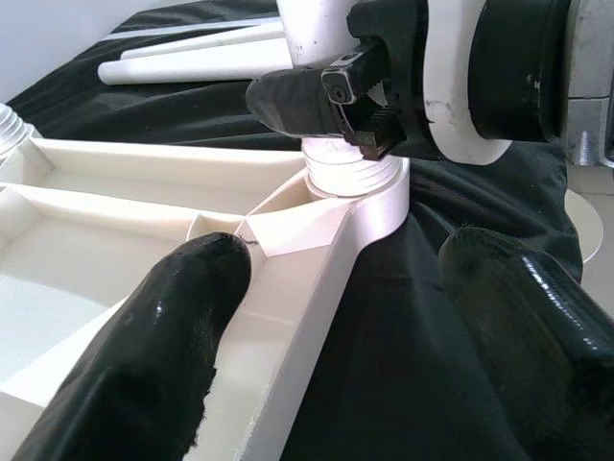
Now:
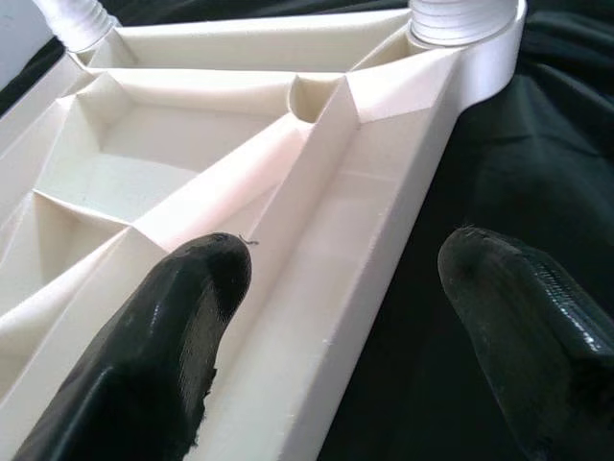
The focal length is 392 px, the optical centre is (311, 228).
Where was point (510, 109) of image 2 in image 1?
[403, 248]
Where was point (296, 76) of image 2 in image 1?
[199, 214]
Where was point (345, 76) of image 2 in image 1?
[245, 219]
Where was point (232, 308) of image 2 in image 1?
on the gripper
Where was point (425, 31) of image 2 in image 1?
[320, 181]
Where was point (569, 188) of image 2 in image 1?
[453, 333]
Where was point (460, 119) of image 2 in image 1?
[359, 255]
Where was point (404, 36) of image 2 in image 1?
[302, 181]
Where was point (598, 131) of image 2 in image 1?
hidden
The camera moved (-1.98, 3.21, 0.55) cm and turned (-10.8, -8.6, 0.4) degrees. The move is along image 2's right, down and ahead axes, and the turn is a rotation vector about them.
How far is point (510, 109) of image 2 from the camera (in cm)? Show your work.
Same point in image 1: (403, 248)
Lens distortion: small
Corrected for the turn = (403, 248) rotated by (10.8, 8.6, -0.4) degrees = (469, 172)
Parallax in y = 172 − 109 = 63 px
Pixels from centre = 172 − 228 = -56 px
Depth = (focal length × move down − pixels from centre × move ahead) / parallax = (392 × 3.21 − (-56) × 0.55) / 63 = (1258.32 − (-30.8)) / 63 = 1289.12 / 63 = 20.5 cm
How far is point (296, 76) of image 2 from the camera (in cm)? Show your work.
Same point in image 1: (199, 214)
Lens distortion: small
Corrected for the turn = (199, 214) rotated by (10.8, 8.6, -0.4) degrees = (258, 141)
Parallax in y = 141 − 76 = 65 px
Pixels from centre = 141 − 228 = -87 px
Depth = (focal length × move down − pixels from centre × move ahead) / parallax = (392 × 3.21 − (-87) × 0.55) / 65 = (1258.32 − (-47.85)) / 65 = 1306.17 / 65 = 20.1 cm
